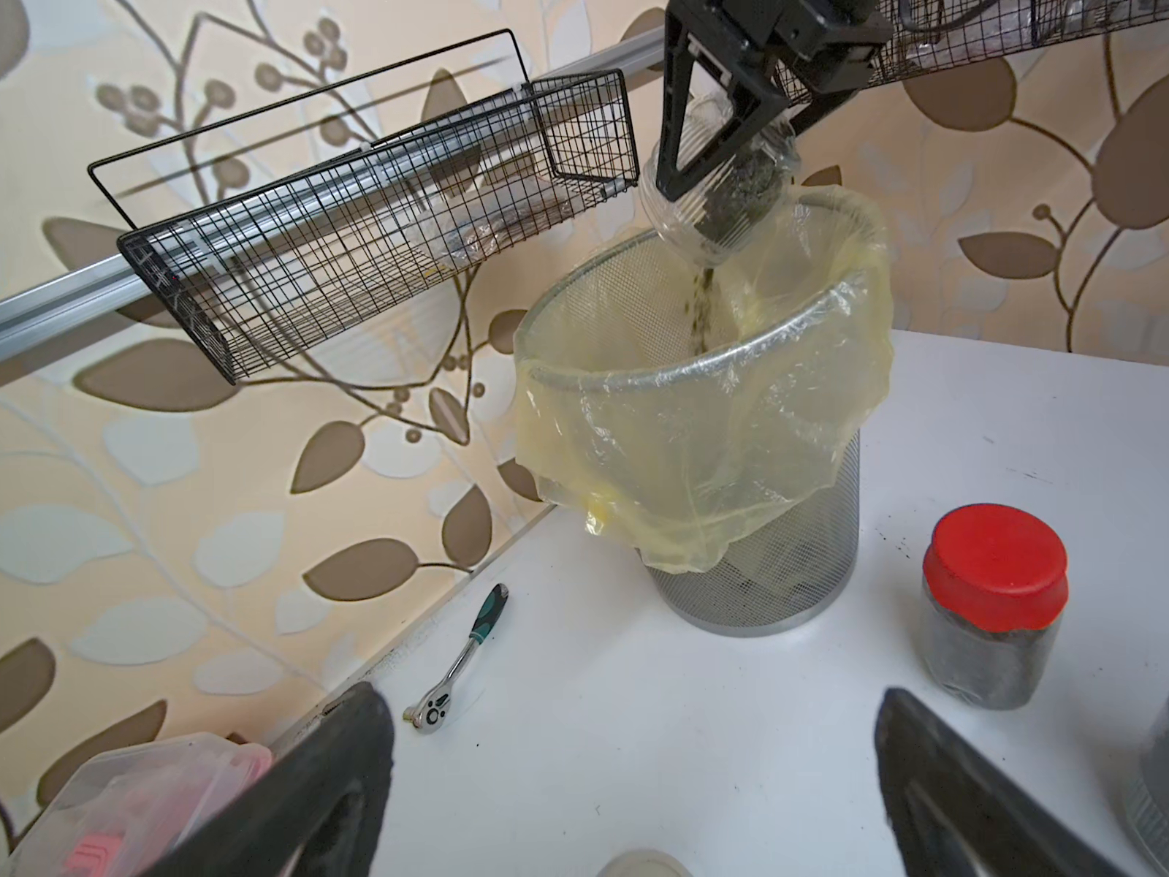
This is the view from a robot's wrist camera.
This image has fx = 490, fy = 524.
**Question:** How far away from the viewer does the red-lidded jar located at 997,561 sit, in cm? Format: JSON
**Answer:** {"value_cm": 27.9}

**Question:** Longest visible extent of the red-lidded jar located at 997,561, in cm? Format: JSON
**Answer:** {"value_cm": 13.2}

